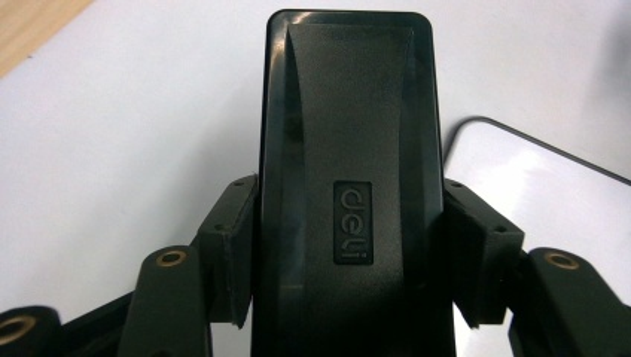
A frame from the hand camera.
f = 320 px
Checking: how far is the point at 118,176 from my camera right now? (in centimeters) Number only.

17.4

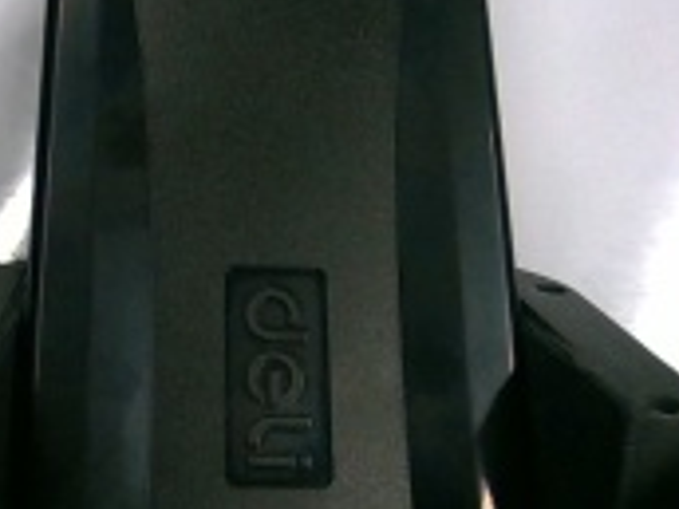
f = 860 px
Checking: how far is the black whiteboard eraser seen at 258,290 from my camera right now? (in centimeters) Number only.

7.9

